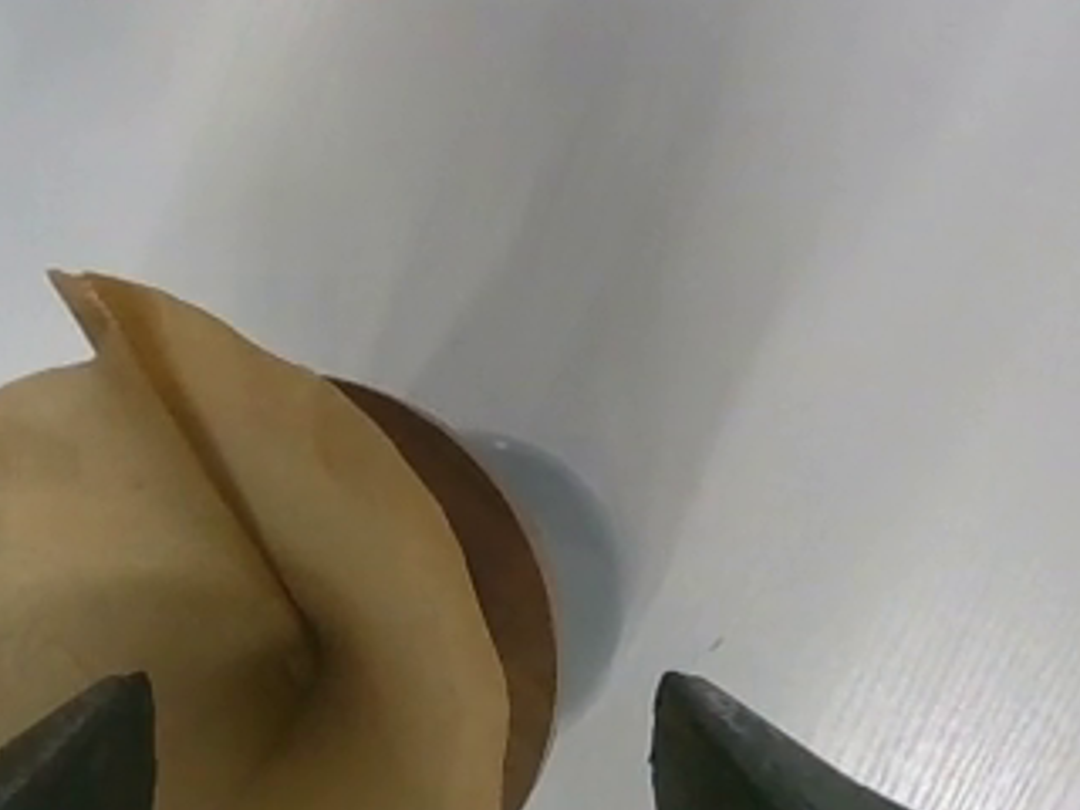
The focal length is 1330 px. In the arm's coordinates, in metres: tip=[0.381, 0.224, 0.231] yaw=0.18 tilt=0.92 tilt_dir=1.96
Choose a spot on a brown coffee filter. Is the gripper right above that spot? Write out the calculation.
Brown coffee filter: pixel (180, 511)
Spot straight below the gripper: (437, 687)
Gap right in the image ≈ -0.043 m
Gap up in the image ≈ 0.023 m
Image right, in the arm's axes = (cos(yaw), sin(yaw)) = (cos(0.18), sin(0.18)) = (0.984, 0.179)
Image up, in the arm's axes = (-sin(yaw), cos(yaw)) = (-0.179, 0.984)
Move = gap right × image right + gap up × image up = -0.043 × (0.984, 0.179) + 0.023 × (-0.179, 0.984) = (-0.046, 0.015) m
Goal = tip + move = (0.381, 0.224) + (-0.046, 0.015) = (0.335, 0.239) m
Length of the move = √((-0.046)² + 0.015²) = 0.048 m
Lined up (within 0.02 m)? 0.048 ≥ 0.02, so no
